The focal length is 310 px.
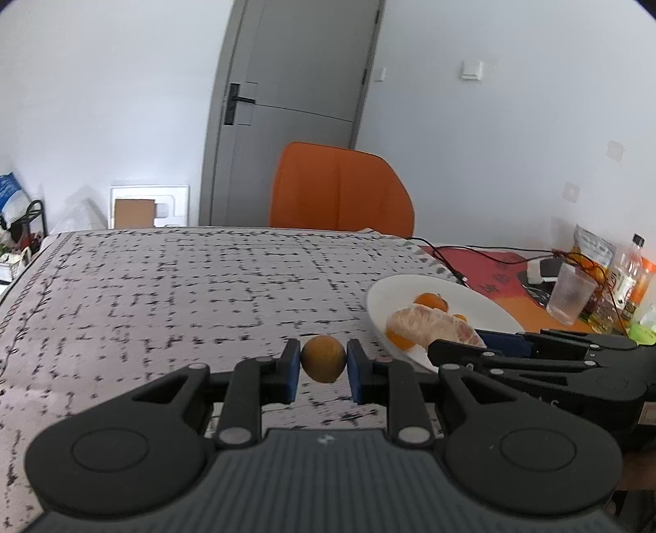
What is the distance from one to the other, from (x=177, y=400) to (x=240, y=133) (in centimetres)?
167.7

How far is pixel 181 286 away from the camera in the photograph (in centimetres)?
32.4

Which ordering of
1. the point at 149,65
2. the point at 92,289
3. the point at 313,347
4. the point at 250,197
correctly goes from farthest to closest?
the point at 250,197 > the point at 149,65 > the point at 92,289 > the point at 313,347

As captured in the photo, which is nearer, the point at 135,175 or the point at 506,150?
the point at 506,150

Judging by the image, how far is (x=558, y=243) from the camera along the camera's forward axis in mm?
709

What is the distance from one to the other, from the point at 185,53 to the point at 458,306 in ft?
5.505

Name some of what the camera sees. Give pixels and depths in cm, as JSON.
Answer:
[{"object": "small round orange fruit", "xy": [323, 359], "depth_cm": 13.3}, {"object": "tablecloth", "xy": [164, 295], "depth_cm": 30.1}]

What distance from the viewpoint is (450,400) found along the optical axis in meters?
0.078

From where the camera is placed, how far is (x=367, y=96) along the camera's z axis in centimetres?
161.5

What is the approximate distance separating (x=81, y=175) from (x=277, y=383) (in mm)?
1828

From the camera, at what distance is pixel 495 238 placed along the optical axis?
0.935 m

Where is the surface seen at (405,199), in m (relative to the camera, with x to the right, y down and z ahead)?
(0.247, -0.231, 0.908)

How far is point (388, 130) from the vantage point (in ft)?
4.787

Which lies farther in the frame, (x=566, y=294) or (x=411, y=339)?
(x=566, y=294)

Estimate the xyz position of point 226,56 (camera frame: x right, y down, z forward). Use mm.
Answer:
(-516, -1134, 1236)

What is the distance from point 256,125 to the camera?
149.9cm

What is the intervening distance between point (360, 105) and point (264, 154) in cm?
66.1

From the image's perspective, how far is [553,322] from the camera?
447 mm
